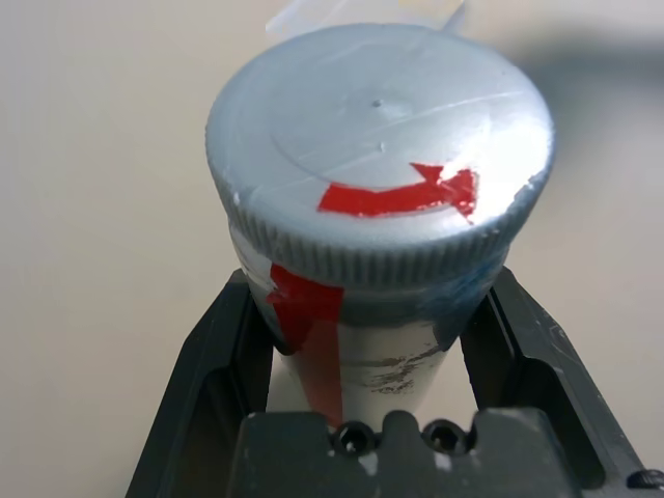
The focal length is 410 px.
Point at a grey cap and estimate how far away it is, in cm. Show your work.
Pixel: (333, 132)
Endpoints: (208, 155), (551, 155)
Span in the image = 551 − 208 = 343 px
Actual span ≈ 5.4 cm
Depth = focal length × actual span / span in the image = 410 × 5.4 / 343 = 6.5 cm
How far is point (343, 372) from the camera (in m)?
0.088
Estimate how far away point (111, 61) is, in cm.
29.1
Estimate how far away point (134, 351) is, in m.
0.172
